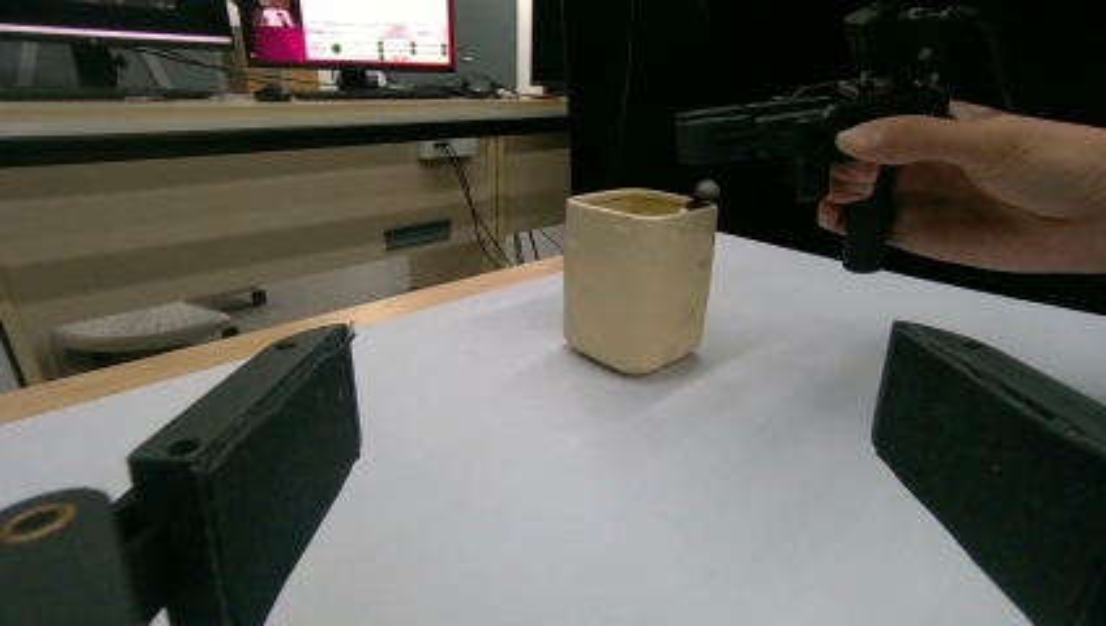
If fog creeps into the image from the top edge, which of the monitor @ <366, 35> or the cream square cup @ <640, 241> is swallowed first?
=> the monitor
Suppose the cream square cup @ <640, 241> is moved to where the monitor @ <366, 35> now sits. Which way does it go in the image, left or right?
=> left
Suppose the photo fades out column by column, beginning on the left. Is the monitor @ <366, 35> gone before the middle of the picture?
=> yes
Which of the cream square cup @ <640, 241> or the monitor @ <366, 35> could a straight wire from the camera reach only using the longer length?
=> the monitor
